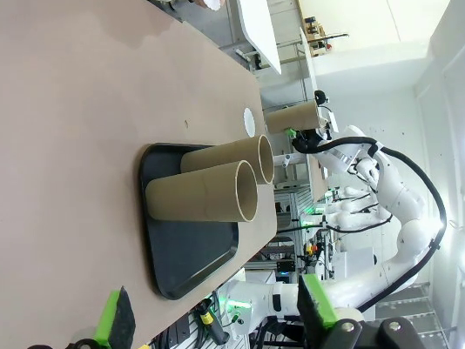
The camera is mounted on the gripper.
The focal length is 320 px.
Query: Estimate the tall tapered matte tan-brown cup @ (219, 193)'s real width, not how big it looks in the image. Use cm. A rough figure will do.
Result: 7 cm
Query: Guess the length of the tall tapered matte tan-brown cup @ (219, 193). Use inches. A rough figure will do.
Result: 7 in
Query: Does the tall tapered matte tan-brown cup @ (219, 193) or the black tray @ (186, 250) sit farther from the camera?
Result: The black tray
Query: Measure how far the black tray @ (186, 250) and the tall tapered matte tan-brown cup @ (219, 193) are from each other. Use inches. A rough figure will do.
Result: 8 in
